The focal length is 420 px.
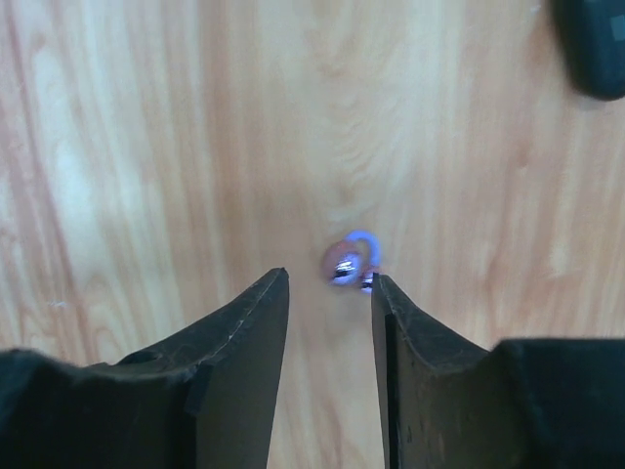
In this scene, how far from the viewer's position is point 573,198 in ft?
0.68

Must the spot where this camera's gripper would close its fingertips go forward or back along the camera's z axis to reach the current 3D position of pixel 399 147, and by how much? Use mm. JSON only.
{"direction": "forward", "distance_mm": 22}

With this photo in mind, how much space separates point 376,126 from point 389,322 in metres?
0.10

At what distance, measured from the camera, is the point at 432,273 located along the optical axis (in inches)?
7.66

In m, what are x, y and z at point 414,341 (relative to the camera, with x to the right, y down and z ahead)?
(0.020, 0.021, 0.082)

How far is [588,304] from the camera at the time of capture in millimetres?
233

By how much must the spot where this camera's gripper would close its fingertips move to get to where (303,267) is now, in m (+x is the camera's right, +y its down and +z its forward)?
(-0.009, -0.004, 0.026)

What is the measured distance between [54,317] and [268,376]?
3.46 inches

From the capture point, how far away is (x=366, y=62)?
157 mm

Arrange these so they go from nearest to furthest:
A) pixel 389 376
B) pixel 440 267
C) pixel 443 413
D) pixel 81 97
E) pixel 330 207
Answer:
pixel 443 413 < pixel 389 376 < pixel 81 97 < pixel 330 207 < pixel 440 267

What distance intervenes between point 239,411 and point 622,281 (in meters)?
0.25

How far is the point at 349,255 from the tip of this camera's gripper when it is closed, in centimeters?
3.2

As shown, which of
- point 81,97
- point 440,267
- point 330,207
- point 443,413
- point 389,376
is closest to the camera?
point 443,413

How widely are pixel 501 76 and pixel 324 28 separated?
81 mm

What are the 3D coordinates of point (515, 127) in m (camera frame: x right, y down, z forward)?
(0.093, -0.049, 0.184)

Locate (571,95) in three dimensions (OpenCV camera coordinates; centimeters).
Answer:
(12.2, -6.6, 18.7)

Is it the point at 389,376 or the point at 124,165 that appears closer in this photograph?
the point at 389,376

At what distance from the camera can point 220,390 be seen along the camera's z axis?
73mm

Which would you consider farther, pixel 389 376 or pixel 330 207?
pixel 330 207

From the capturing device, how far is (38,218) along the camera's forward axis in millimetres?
143

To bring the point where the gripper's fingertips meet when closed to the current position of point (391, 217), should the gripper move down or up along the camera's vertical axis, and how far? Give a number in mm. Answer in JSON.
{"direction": "up", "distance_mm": 24}

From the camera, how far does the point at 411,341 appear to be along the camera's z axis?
8.2 centimetres

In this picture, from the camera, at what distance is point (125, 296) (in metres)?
0.16

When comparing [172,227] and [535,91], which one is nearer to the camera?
[172,227]

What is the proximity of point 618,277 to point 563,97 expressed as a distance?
12.0cm

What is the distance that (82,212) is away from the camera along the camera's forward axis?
0.480ft

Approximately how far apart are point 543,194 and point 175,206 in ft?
0.56
